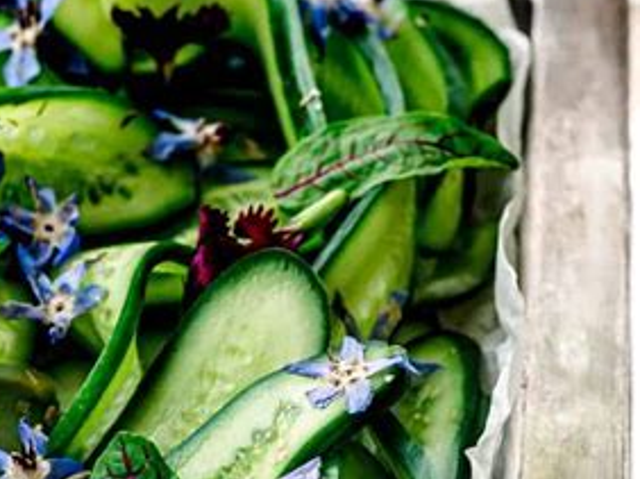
Q: Depth estimate for the green leaf near x=380, y=155, please. Round it. Write numbers in words.
A: Fifty-nine centimetres
